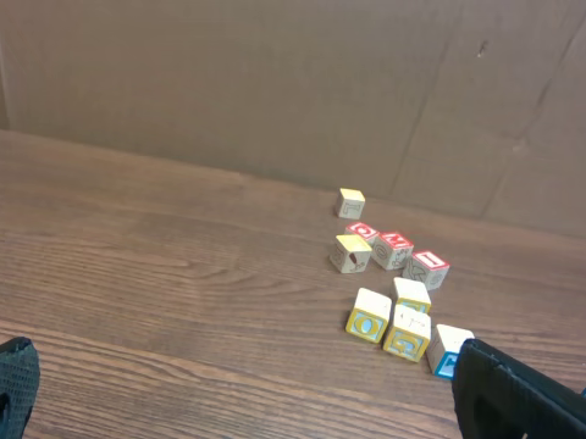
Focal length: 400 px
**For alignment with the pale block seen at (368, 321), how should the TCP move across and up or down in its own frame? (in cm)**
10.8 centimetres right, 15.3 centimetres down

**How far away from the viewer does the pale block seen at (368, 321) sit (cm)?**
33.6 centimetres

